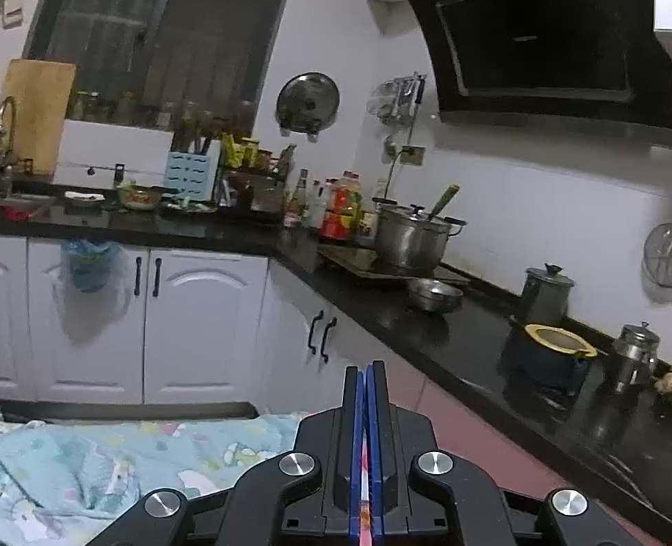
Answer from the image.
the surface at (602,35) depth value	0.8 m
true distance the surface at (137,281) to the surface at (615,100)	1.5 m
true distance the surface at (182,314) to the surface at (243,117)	1.0 m
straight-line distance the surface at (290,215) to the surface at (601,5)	1.5 m
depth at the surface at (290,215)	1.9 m
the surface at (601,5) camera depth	0.7 m
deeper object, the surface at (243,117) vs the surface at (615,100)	the surface at (243,117)
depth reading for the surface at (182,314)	1.4 m
